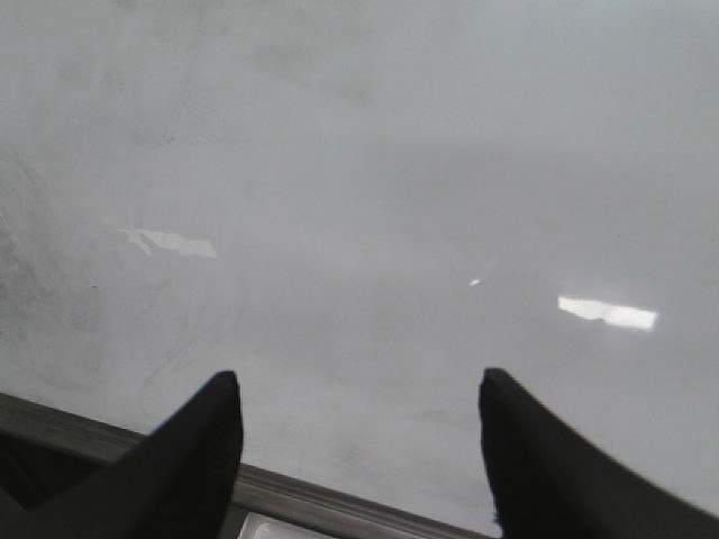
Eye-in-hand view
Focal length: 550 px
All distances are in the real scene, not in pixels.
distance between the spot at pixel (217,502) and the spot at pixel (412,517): 0.184 meters.
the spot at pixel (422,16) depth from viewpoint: 0.251 meters.
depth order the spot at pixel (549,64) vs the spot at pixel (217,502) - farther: The spot at pixel (549,64).
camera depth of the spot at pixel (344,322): 0.261 meters.
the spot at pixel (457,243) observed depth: 0.248 meters.
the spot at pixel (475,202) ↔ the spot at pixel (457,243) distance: 0.020 meters.
